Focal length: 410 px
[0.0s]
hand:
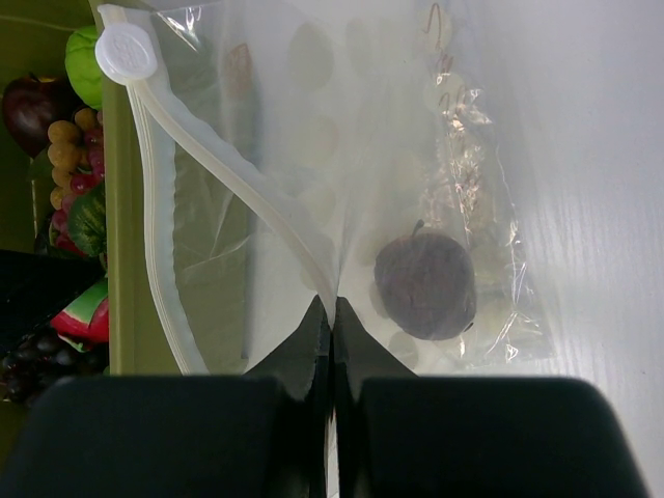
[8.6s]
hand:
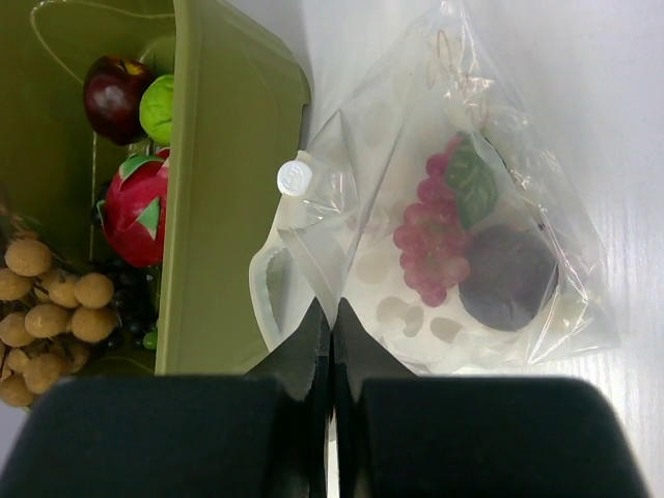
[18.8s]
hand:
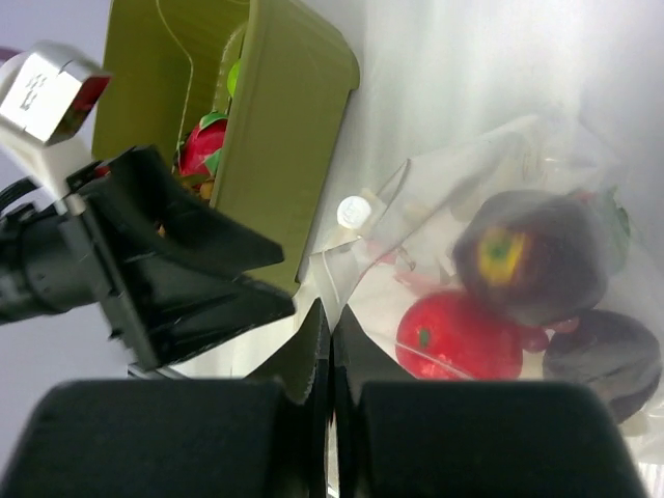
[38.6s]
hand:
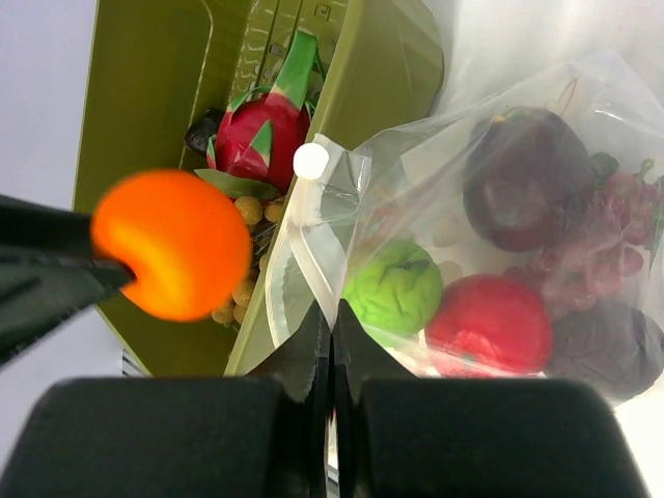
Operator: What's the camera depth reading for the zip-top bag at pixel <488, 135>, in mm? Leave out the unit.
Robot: 297
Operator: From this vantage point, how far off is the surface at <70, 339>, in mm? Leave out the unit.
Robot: 670
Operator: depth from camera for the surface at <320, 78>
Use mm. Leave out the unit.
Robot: 352
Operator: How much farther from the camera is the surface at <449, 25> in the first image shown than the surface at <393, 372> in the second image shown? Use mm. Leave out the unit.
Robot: 207
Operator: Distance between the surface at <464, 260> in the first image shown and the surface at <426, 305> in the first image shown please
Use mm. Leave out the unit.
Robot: 40
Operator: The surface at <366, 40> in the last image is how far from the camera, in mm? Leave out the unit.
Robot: 217
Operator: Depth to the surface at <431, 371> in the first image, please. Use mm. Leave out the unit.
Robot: 305
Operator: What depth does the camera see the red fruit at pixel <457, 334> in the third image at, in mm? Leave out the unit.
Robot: 278
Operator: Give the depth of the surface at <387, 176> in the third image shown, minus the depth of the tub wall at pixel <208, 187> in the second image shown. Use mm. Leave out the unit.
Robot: 163
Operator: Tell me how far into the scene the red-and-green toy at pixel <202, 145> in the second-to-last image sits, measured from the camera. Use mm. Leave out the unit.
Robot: 448
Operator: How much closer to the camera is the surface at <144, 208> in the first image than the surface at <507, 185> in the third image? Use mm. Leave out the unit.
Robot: 116
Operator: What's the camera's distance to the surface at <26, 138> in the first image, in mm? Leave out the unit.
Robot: 372
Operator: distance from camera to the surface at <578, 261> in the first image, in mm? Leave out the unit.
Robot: 277
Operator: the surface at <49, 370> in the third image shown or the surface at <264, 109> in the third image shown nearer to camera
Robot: surface at <264, 109> in the third image shown
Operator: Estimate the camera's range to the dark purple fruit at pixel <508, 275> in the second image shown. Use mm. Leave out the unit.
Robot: 294
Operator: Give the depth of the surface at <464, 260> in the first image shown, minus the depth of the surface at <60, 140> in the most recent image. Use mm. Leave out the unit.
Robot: -311
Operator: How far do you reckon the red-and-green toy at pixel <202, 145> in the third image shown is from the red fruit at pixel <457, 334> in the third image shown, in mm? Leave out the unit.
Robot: 336
